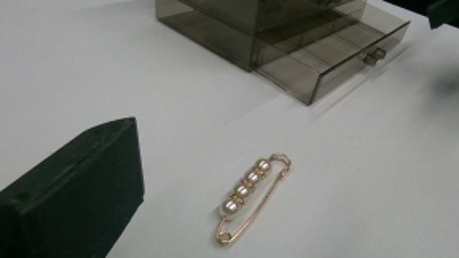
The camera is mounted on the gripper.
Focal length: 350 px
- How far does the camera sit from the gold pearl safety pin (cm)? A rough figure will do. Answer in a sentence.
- The gold pearl safety pin sits about 20 cm away.
